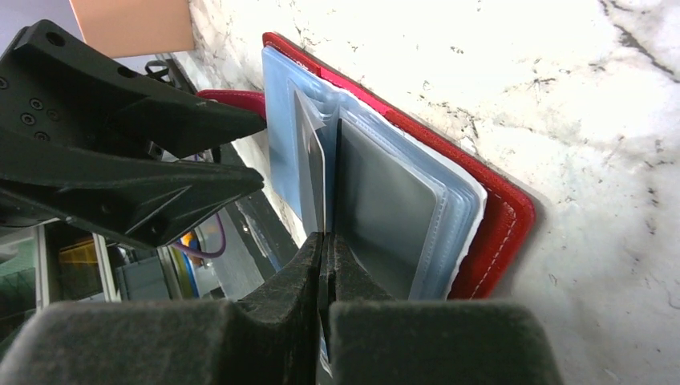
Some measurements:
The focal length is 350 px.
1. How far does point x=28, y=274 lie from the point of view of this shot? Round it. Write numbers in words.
two hundred eighteen centimetres
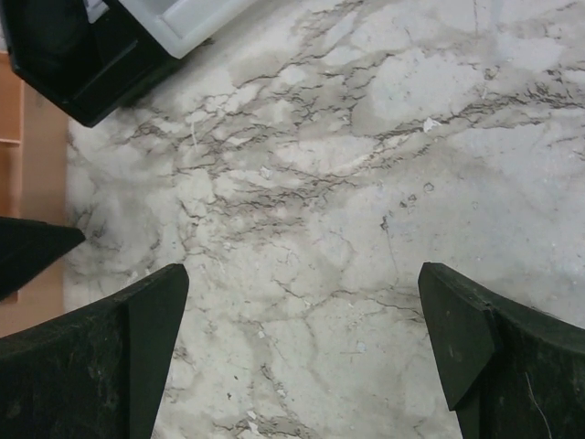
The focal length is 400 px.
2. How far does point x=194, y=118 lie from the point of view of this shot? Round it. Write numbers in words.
thirty-three centimetres
